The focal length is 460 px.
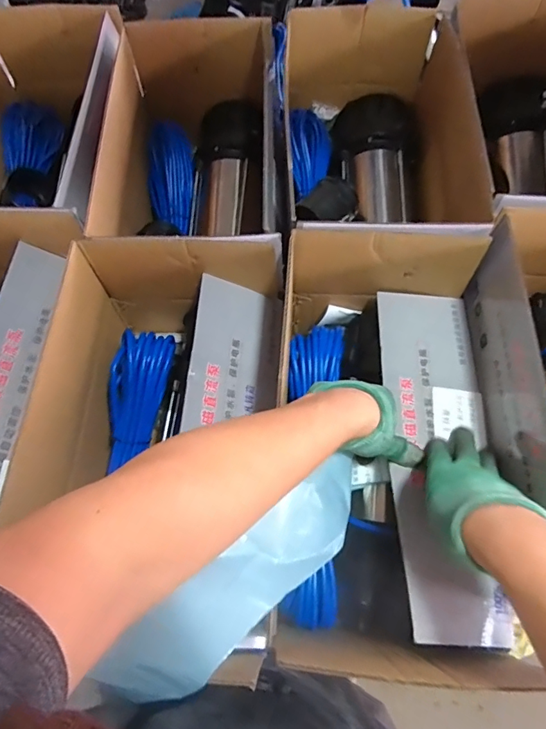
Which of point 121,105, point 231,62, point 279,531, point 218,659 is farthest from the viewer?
point 231,62

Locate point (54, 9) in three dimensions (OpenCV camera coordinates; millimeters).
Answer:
(-338, -549, 714)

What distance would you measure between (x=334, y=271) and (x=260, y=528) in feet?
1.077

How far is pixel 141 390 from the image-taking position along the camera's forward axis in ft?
1.869

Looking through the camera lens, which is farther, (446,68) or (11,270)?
(446,68)

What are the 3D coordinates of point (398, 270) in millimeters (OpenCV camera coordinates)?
(153, -114, 563)

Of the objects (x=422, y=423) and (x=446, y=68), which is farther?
(x=446, y=68)

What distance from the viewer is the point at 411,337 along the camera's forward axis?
1.863ft

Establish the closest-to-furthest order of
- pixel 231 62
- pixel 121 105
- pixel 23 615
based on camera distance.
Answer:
pixel 23 615 → pixel 121 105 → pixel 231 62

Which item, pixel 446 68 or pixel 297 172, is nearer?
pixel 446 68

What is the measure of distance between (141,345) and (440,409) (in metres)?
0.366

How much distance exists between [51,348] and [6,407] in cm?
9.8

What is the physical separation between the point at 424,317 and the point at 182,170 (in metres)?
0.474

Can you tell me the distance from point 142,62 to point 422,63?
1.472ft

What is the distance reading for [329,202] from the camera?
68.2 centimetres

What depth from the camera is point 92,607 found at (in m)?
0.227

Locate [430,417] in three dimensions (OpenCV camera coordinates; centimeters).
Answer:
(18.0, 6.1, 52.8)

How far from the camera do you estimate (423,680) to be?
1.092 feet

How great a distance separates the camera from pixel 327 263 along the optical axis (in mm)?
557

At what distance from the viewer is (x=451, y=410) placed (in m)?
0.532

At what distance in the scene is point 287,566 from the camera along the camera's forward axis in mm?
362

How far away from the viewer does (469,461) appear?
454 mm

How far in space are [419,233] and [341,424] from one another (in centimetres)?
25.7
